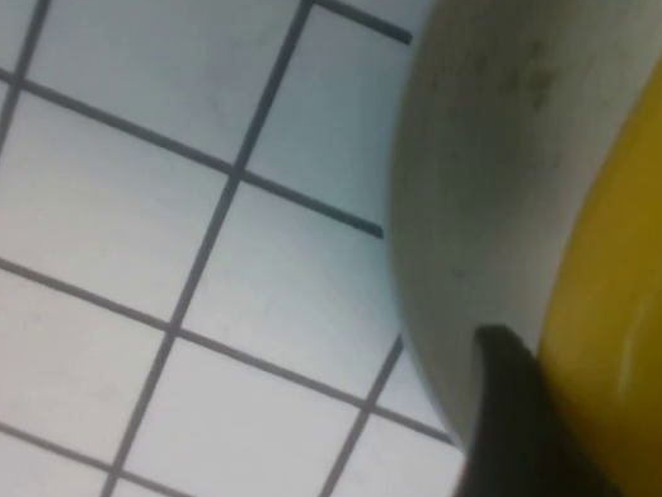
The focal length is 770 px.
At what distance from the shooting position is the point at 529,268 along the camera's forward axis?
0.171 meters

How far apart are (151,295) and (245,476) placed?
51mm

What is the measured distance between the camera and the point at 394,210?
0.519 feet

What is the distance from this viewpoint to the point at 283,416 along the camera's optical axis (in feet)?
0.612

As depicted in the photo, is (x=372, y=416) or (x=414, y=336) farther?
(x=372, y=416)

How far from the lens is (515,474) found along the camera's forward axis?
0.246ft

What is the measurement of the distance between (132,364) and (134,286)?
1.9cm

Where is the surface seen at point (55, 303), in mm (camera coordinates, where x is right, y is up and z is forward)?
(-63, -13, 180)

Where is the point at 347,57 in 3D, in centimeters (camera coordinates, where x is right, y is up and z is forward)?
(0.3, 4.0, 16.2)

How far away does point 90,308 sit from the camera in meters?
0.180

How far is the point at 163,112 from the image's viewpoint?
0.167m

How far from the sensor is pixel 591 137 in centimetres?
16.3

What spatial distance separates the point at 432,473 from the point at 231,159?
90 mm

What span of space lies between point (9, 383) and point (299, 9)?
110 mm

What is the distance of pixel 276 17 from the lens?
0.161 meters

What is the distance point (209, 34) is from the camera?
0.163 meters

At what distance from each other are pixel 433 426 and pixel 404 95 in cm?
8.0

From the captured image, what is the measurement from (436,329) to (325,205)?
3.7cm

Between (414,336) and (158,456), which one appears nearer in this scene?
(414,336)

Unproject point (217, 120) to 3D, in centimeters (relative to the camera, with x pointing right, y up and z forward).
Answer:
(-2.4, 2.8, 16.7)

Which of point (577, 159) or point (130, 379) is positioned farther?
point (130, 379)
